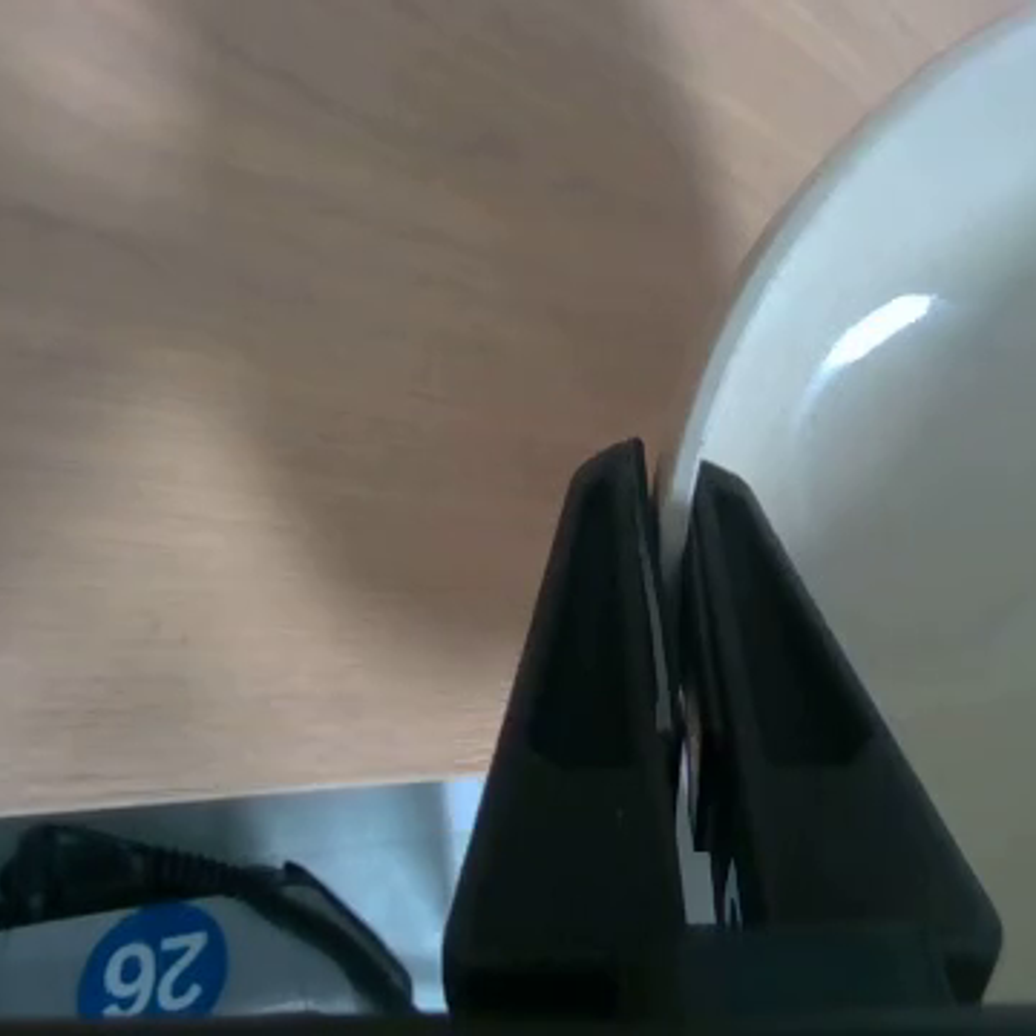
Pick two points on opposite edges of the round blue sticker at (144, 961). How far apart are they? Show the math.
Actual size ≈ 8.2 cm
Edges: (87, 961), (225, 961)
Apparent size = 225 - 87 = 138 px
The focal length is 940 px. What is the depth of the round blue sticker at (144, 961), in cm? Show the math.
Depth = focal length * actual size / apparent size = 940 * 8.2 / 138 = 55.9 cm
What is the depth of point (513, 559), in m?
0.156
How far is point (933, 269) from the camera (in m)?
0.137
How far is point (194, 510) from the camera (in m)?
0.120
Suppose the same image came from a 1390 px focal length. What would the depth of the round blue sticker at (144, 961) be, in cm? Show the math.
Depth = focal length * actual size / apparent size = 1390 * 8.2 / 138 = 82.6 cm
